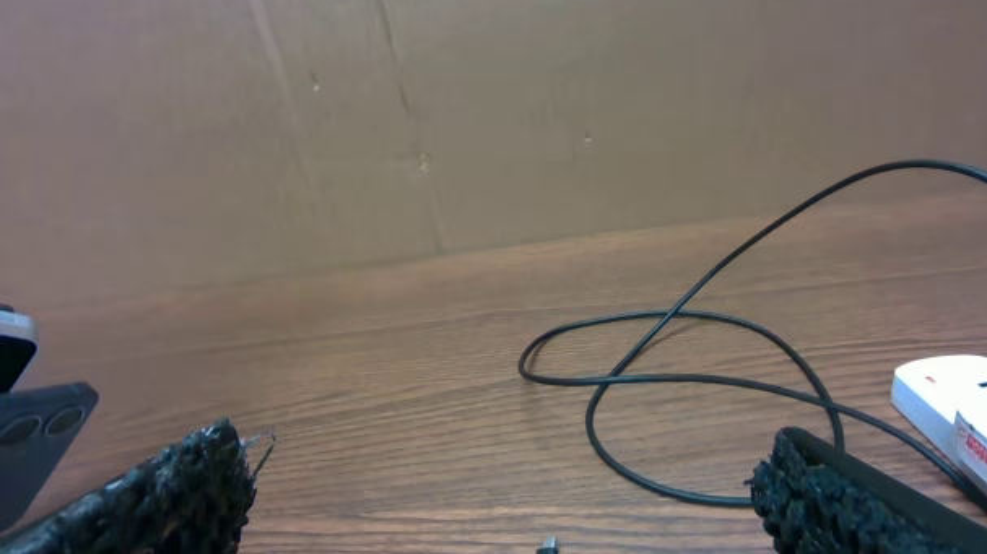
Left or right of the gripper: the phone at <44, 415>?
left
What's the remaining forward stroke to the phone at <44, 415> (mm)?
90
